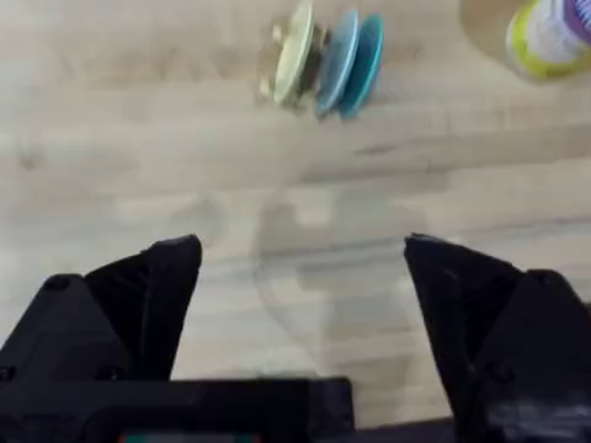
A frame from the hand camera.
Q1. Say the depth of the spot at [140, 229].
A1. 534 mm

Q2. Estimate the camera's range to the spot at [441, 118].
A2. 559 mm

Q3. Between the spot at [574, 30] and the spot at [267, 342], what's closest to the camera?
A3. the spot at [574, 30]

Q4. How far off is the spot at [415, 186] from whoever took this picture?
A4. 557 mm

